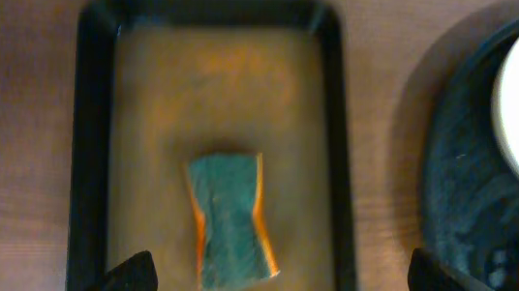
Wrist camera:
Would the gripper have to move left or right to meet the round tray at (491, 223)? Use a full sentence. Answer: The lateral correction needed for the round tray is to the right.
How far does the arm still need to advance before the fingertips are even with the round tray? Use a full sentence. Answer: The forward offset of the round tray from the gripper's fingertips along the gripper's pointing direction is 0.140 m.
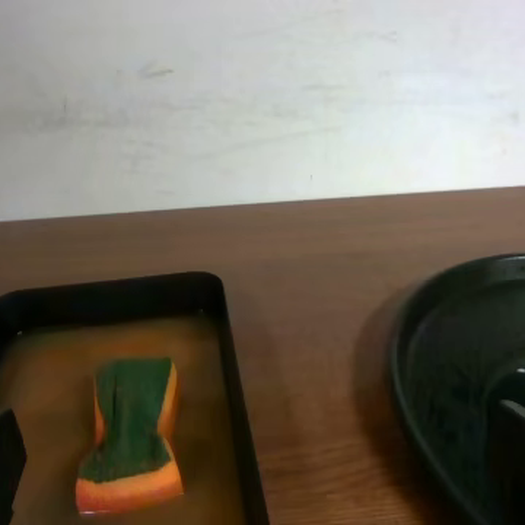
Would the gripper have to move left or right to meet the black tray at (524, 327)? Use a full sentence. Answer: The lateral correction needed for the black tray at (524, 327) is to the right.
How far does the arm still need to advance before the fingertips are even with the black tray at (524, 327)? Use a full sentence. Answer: The forward offset of the black tray at (524, 327) from the gripper's fingertips along the gripper's pointing direction is 0.255 m.
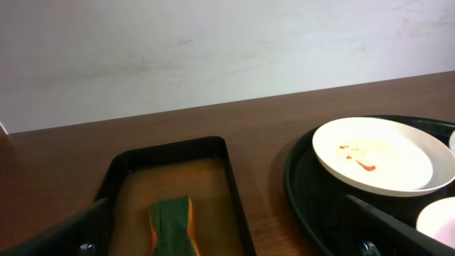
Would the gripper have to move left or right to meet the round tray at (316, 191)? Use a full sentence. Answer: The lateral correction needed for the round tray is to the right.
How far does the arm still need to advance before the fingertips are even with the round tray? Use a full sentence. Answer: The forward offset of the round tray from the gripper's fingertips along the gripper's pointing direction is 0.178 m.
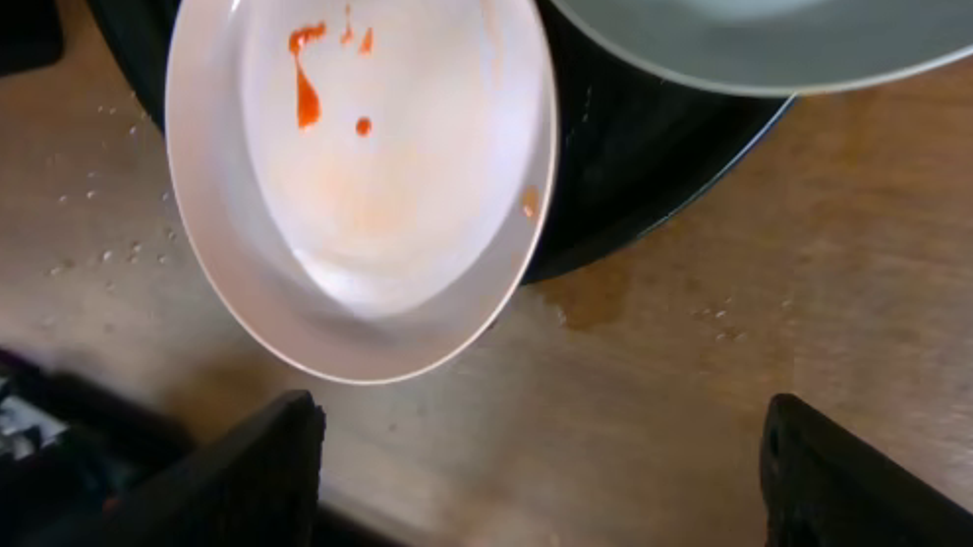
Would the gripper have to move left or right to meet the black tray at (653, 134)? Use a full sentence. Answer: The lateral correction needed for the black tray is to the right.
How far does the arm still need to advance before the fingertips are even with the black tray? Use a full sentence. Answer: The forward offset of the black tray from the gripper's fingertips along the gripper's pointing direction is 0.121 m.
